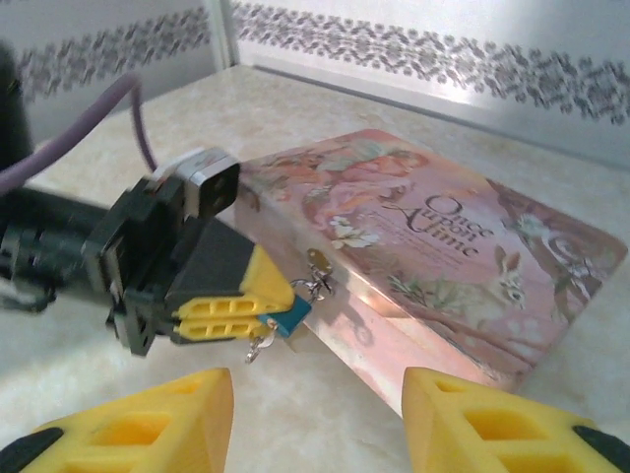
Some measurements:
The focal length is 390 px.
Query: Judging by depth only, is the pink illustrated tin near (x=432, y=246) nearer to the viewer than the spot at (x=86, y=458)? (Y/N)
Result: N
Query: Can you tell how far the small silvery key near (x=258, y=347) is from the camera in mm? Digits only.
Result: 237
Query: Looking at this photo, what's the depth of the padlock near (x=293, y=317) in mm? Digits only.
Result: 224
